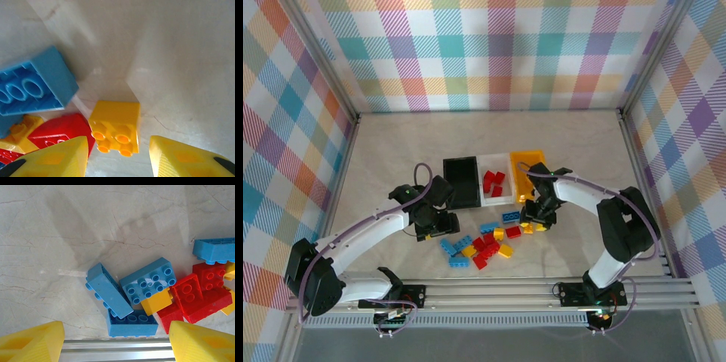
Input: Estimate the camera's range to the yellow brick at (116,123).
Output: 0.087 m.
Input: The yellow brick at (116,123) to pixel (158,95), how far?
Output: 0.032 m.
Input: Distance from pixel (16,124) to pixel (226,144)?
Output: 0.178 m.
